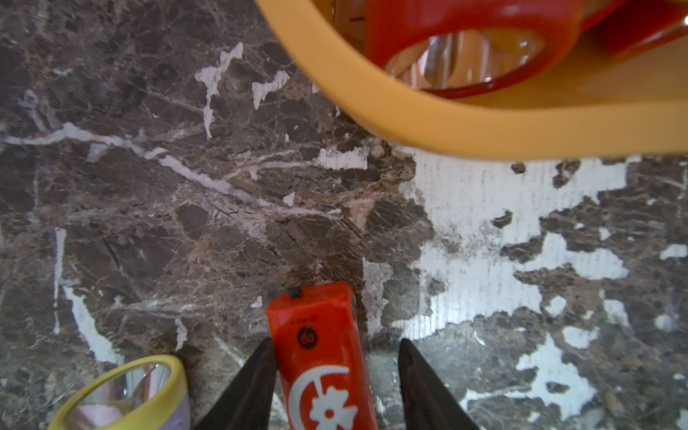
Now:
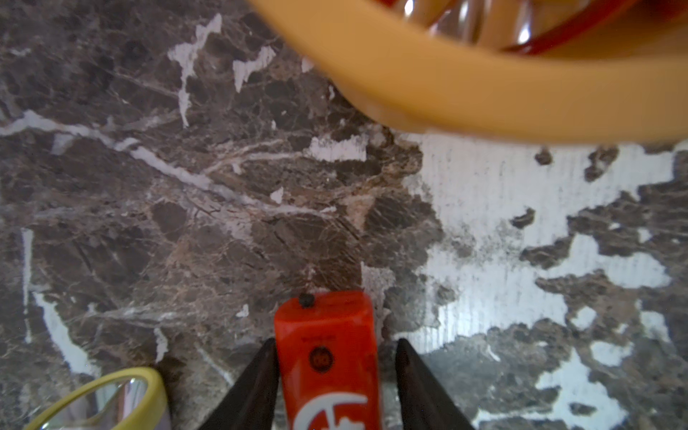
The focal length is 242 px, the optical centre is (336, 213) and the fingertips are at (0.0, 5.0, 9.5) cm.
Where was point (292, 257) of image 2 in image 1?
[301, 254]
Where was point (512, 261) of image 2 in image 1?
[494, 256]
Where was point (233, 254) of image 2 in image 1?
[249, 251]
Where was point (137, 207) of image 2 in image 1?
[163, 209]
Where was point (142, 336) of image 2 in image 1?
[163, 326]
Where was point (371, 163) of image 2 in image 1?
[371, 171]
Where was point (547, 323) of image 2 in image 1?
[525, 311]
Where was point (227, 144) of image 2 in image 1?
[246, 154]
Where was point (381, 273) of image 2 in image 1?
[380, 267]
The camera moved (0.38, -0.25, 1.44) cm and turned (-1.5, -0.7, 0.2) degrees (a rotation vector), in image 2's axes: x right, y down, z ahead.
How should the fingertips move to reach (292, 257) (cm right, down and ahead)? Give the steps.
Same point in image 1: (301, 254)
Lens distortion: small, but non-square pixels can throw off triangulation
Depth: about 10.5 cm
Right of the camera = (x - centre x) * depth / focal length = (292 - 336) * 10.5 / 242 = -1.9 cm
Down from the camera = (y - centre y) * depth / focal length = (257 - 213) * 10.5 / 242 = 1.9 cm
Offset = (right, down, depth) - fingertips = (-1.9, 1.9, 10.5) - (0.0, 5.0, 9.5) = (-1.9, -3.1, 1.0) cm
Between the fingers? no
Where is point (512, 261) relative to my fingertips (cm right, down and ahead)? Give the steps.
Same point in image 1: (494, 256)
Lens distortion: small
Without the rotation = (494, 256) rotated by (1.5, 0.7, -0.2) degrees = (498, 249)
Shift in x = 498 - 512 = -14 px
Pixels from centre = 498 - 336 = 162 px
Depth = (focal length * move right - pixels from centre * move ahead) / shift = (242 * 0.38 - 162 * 1.44) / (-14) = (91.96 - 233.28) / (-14) = -141.32 / (-14) = 10.1 cm
Right of the camera = (x - centre x) * depth / focal length = (512 - 336) * 10.1 / 242 = 7.3 cm
Down from the camera = (y - centre y) * depth / focal length = (261 - 213) * 10.1 / 242 = 2.0 cm
Offset = (right, down, depth) - fingertips = (7.3, 2.0, 10.1) - (0.0, 5.0, 9.5) = (7.3, -3.0, 0.6) cm
Between the fingers? no
